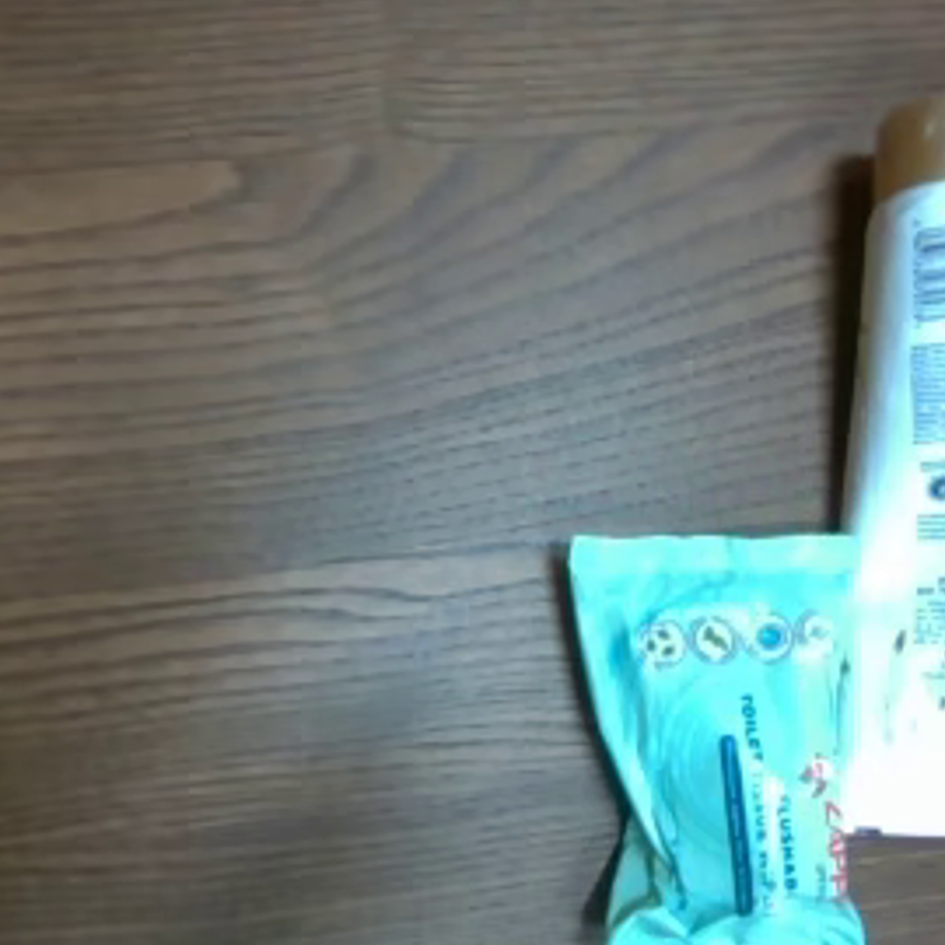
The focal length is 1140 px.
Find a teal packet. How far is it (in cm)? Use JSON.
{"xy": [712, 614], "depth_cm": 32.4}
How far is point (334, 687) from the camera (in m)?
0.334
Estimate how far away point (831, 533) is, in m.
0.352
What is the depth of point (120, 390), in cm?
32.9
